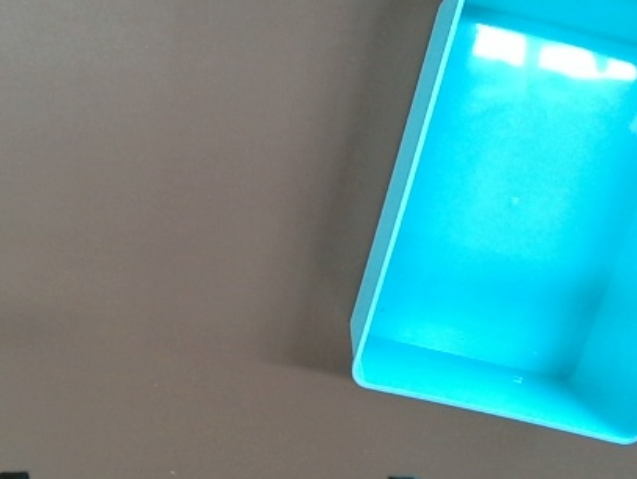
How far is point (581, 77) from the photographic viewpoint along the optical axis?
54.1 cm

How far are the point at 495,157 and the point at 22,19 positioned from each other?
1.383ft

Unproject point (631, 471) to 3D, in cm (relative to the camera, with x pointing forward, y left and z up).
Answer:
(62.2, -31.0, -23.2)

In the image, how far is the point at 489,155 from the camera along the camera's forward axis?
548 mm

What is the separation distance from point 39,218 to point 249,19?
25.5 centimetres

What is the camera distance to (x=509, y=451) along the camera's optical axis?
1.996ft

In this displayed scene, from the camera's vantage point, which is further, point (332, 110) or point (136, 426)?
point (136, 426)

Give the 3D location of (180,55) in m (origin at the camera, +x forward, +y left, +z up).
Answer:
(0.512, 0.117, 0.156)

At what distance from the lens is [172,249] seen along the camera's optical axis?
54.4 centimetres

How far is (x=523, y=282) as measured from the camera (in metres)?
0.57

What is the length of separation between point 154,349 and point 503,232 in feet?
1.11

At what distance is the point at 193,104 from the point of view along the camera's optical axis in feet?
1.71

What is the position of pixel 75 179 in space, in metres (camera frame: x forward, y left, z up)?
(0.524, 0.217, 0.054)

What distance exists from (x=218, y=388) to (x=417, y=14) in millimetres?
379

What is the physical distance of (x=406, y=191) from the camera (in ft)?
1.36

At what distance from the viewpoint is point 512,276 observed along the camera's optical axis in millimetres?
571

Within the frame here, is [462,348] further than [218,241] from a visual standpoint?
Yes

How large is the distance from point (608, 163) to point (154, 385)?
1.503ft

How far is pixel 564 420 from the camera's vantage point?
19.42 inches

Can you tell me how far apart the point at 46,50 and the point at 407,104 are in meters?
0.31
